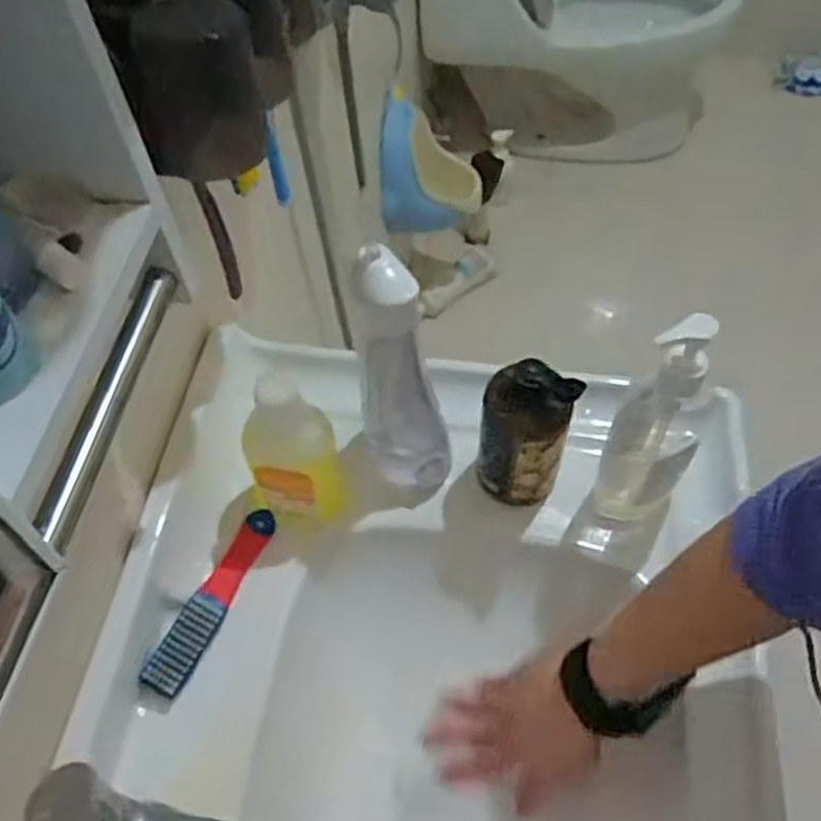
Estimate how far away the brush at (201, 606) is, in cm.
61.6
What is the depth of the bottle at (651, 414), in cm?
58.4
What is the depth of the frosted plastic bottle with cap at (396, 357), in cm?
60.9
